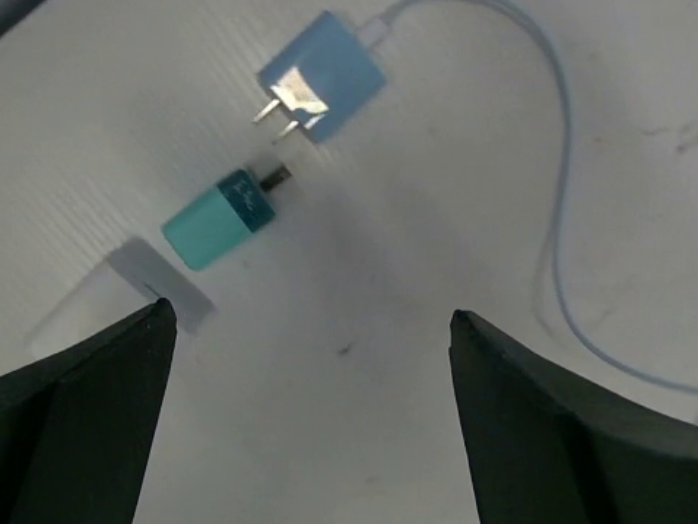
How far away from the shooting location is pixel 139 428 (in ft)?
0.41

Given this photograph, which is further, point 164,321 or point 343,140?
point 343,140

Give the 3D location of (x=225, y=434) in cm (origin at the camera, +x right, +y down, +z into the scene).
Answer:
(-6.6, 9.2, 30.5)

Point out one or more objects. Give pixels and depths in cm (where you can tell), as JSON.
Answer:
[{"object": "pale blue adapter", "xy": [321, 76], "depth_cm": 24.8}, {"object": "white cable", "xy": [565, 161]}, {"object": "plug", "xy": [219, 222], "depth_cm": 24.1}]

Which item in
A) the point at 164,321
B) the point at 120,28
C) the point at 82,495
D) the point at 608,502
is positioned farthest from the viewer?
the point at 120,28

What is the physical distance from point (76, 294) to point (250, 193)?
9.3 centimetres

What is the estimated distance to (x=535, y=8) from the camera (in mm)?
278

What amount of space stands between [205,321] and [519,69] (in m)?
0.20

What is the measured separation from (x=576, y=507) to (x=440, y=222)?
228mm

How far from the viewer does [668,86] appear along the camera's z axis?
0.29 meters

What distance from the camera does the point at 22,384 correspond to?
0.09 meters

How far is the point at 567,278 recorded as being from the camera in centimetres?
31.1

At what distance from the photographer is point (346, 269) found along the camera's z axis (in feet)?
0.97

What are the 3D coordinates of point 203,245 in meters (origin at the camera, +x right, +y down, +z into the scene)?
(-0.062, -0.007, 0.243)

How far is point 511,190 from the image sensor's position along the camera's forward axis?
297mm

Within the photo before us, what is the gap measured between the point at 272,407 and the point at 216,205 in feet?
0.40

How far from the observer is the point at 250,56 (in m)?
0.27

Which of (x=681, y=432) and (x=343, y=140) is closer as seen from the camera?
(x=681, y=432)
